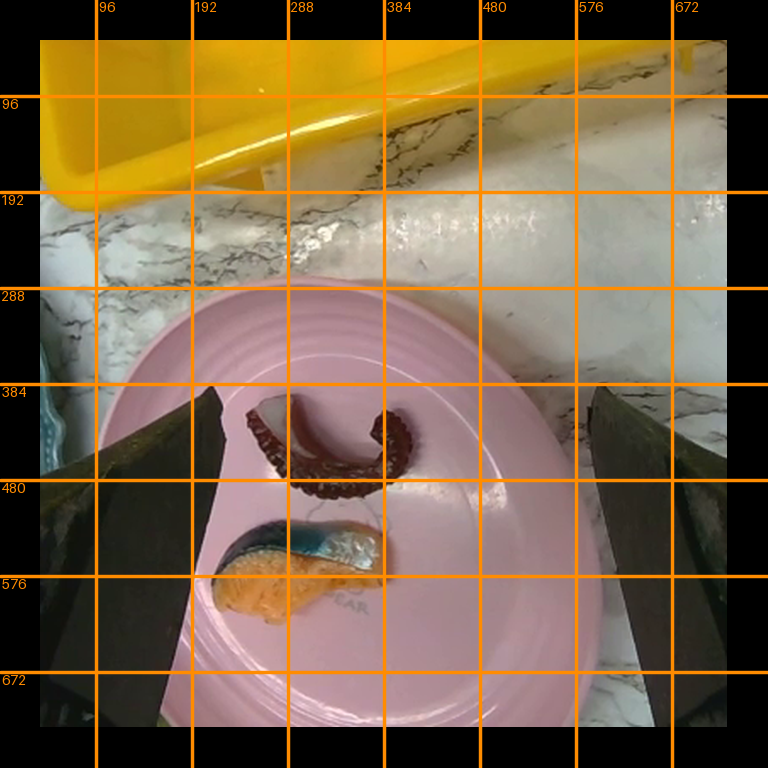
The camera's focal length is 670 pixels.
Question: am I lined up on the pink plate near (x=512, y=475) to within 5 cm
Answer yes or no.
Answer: No

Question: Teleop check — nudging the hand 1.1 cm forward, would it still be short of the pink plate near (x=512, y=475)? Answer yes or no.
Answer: Yes

